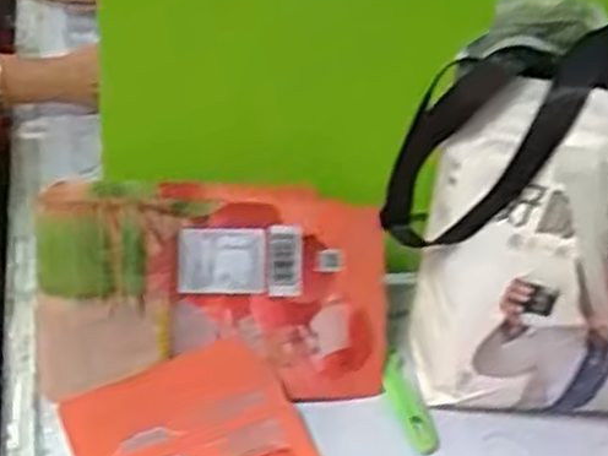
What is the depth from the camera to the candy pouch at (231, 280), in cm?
72.7
